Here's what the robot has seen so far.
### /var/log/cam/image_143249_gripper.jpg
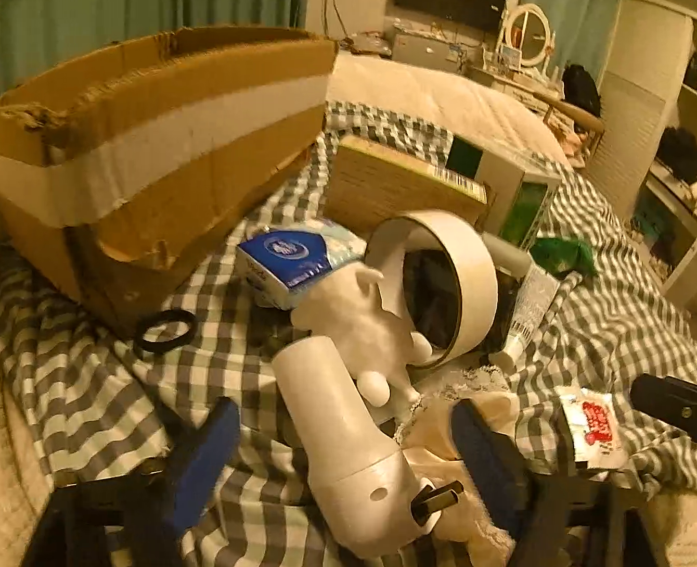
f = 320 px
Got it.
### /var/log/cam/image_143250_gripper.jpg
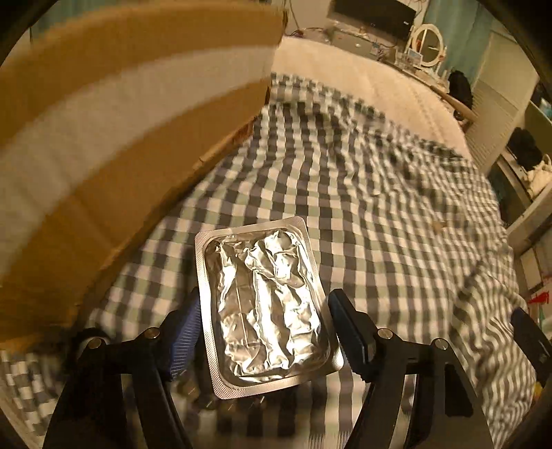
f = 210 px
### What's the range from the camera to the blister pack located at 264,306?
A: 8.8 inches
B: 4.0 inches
B

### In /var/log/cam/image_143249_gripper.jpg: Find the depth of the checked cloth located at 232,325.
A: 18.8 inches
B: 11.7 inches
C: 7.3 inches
C

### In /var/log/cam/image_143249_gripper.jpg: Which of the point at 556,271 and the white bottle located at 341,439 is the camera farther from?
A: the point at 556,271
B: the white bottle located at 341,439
A

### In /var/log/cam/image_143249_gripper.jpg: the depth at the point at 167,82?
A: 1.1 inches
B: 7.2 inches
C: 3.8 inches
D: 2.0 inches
C

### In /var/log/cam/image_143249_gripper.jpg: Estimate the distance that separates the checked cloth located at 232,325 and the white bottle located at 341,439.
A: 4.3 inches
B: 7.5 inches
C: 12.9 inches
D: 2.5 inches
A

